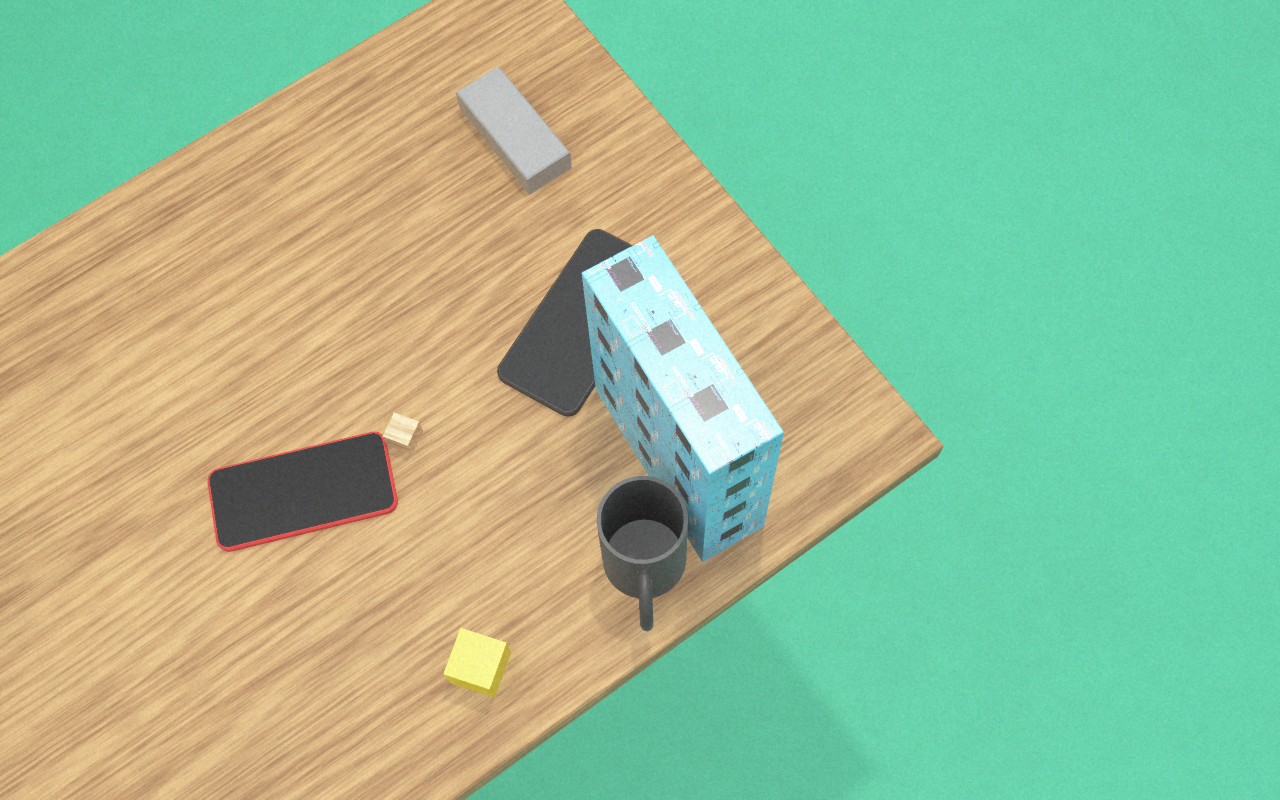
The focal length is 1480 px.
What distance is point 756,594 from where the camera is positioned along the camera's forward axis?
186.1 centimetres

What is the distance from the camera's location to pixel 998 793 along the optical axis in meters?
1.768

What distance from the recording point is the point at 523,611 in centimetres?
114.0

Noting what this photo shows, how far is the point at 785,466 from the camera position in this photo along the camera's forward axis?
1.179 meters

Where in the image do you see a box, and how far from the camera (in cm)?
(680, 395), 96.9 cm

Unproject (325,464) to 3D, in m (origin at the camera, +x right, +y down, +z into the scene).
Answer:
(-0.251, 0.051, 1.178)

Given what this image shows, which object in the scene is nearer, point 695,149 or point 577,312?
point 577,312

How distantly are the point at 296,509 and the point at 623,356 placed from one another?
0.320m

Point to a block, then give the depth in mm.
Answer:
(514, 130), 1264 mm

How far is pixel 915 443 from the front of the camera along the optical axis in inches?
46.61

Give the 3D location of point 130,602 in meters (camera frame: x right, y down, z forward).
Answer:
(-0.396, 0.157, 1.148)

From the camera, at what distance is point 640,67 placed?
214.9cm

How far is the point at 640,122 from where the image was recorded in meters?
1.297

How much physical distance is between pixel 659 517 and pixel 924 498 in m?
0.836

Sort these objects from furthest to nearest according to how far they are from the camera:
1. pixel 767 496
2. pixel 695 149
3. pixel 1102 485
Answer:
1. pixel 695 149
2. pixel 1102 485
3. pixel 767 496

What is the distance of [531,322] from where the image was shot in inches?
48.02

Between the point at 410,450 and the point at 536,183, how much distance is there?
258mm

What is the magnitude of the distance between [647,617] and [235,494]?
0.354m

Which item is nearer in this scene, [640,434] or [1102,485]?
[640,434]
